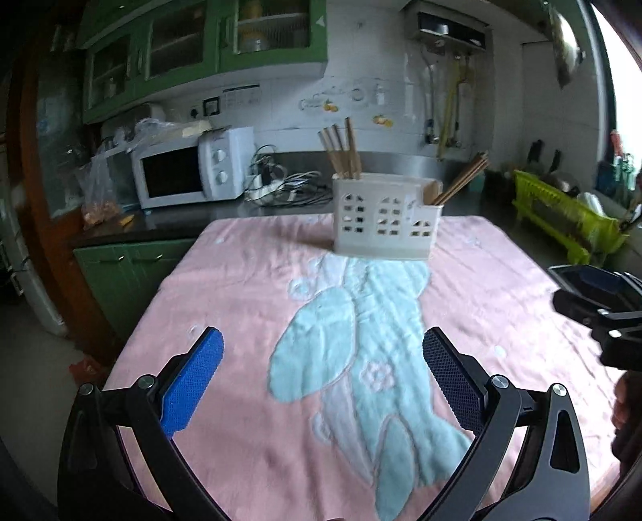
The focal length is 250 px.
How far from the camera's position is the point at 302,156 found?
105.3 centimetres

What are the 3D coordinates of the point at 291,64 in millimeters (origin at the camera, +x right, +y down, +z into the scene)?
(-106, -646, 630)

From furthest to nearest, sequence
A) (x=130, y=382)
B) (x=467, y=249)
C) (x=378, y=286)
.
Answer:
(x=467, y=249), (x=378, y=286), (x=130, y=382)

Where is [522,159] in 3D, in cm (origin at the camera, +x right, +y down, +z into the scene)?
(100.7, -50.4, 87.3)

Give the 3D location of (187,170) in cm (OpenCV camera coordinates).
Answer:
(-47.0, -30.6, 72.3)

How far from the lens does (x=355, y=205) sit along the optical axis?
16.17 inches

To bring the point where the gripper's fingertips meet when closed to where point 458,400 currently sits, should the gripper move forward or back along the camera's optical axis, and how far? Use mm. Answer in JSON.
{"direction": "back", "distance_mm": 62}

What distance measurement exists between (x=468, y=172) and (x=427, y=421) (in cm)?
35.6

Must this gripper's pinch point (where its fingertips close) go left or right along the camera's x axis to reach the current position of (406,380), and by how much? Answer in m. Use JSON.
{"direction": "right", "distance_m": 0.091}

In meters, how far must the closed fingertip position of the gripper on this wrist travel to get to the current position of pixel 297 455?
0.146

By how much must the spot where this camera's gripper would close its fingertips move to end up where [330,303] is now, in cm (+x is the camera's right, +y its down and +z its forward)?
(1.1, 2.8, 21.7)

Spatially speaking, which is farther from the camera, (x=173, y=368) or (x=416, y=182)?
(x=416, y=182)

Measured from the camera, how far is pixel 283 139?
1021mm

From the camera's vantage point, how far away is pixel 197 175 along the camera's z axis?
73.5 cm

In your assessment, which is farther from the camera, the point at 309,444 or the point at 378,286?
the point at 378,286

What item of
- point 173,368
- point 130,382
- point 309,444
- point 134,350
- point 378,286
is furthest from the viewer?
point 378,286

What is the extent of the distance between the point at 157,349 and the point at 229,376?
0.382ft

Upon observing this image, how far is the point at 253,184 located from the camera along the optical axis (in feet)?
2.628

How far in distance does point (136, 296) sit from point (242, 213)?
1.893 ft

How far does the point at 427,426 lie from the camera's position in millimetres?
186

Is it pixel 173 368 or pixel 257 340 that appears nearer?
pixel 173 368

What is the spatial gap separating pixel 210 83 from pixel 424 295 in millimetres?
1044

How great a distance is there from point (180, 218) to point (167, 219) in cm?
5.1

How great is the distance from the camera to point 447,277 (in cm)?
39.6

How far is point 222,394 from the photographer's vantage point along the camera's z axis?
0.218 m

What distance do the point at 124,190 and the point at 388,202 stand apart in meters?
1.088

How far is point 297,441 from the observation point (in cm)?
18.1
